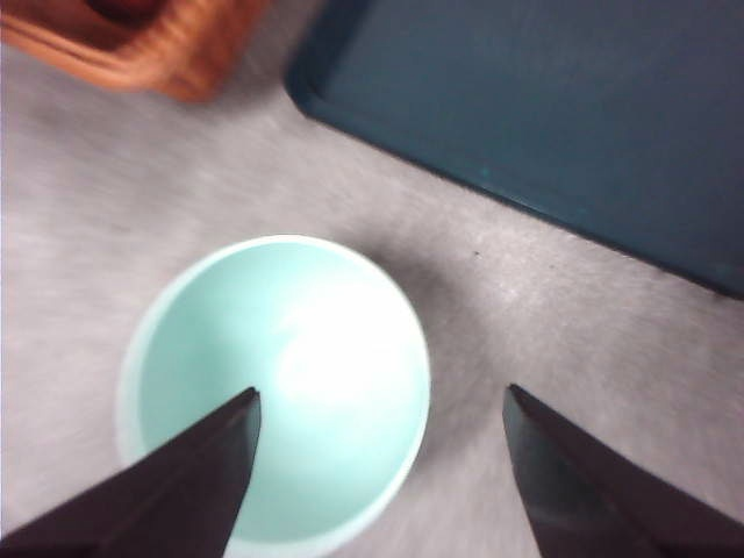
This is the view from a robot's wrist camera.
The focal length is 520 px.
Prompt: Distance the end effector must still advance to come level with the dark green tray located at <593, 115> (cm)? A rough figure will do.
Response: 16 centimeters

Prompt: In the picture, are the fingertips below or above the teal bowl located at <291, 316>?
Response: below

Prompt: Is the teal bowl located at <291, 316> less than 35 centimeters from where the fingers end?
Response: yes

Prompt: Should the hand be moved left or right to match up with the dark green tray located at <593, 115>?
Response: right

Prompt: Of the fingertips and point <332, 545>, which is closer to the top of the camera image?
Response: the fingertips

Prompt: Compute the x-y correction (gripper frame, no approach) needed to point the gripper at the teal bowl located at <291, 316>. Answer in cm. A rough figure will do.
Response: 4 centimeters to the left, 4 centimeters down

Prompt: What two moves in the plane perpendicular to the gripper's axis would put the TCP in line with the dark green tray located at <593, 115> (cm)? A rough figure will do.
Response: 10 centimeters to the right, 5 centimeters up

